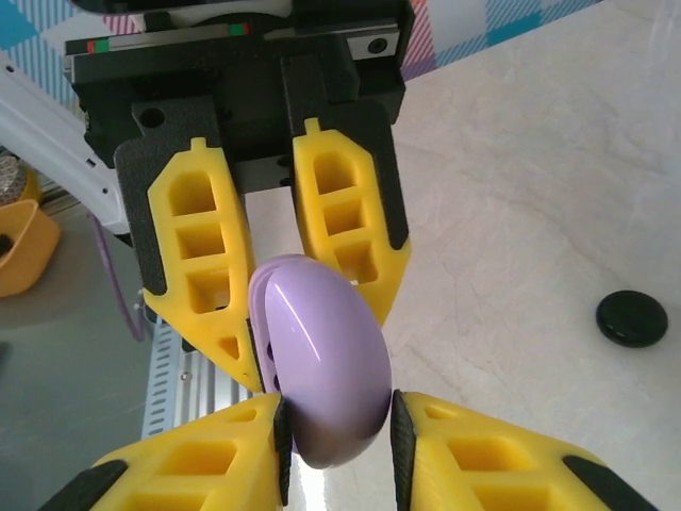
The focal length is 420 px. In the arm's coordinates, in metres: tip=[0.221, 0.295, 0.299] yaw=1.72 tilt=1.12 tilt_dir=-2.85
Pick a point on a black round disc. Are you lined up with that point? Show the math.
Black round disc: pixel (632, 318)
Where the gripper would land if lowered vertically: (342, 414)
Gap right in the image ≈ 0.168 m
Gap up in the image ≈ 0.131 m
Image right, in the arm's axes = (cos(yaw), sin(yaw)) = (cos(1.72), sin(1.72)) = (-0.149, 0.989)
Image up, in the arm's axes = (-sin(yaw), cos(yaw)) = (-0.989, -0.149)
Move = gap right × image right + gap up × image up = 0.168 × (-0.149, 0.989) + 0.131 × (-0.989, -0.149) = (-0.155, 0.147) m
New position = tip + move = (0.221, 0.295) + (-0.155, 0.147) = (0.066, 0.442) m
Distance to move = √((-0.155)² + 0.147²) = 0.214 m
Lined up (within 0.02 m)? 0.214 ≥ 0.02, so no
